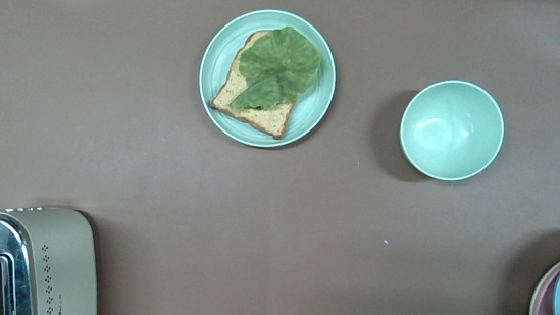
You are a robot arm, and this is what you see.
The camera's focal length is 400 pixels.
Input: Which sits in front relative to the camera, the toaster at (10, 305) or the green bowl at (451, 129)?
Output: the toaster
